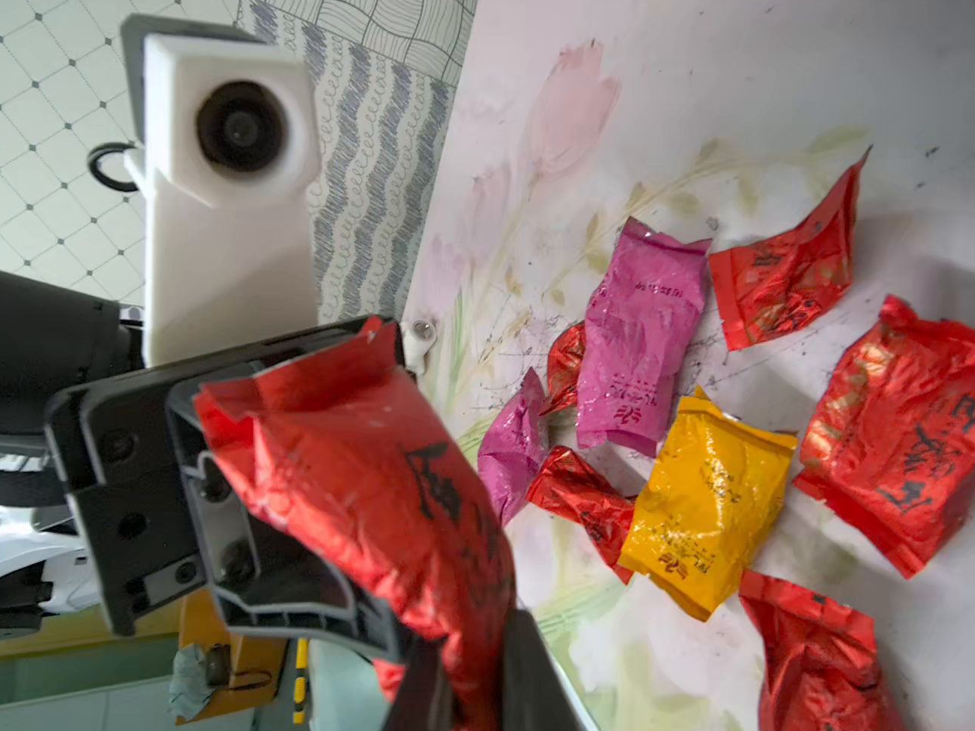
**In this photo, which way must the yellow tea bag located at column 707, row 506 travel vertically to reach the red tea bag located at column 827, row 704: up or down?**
down

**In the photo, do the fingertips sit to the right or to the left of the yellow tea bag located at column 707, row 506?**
left

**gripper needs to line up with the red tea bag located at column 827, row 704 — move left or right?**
right

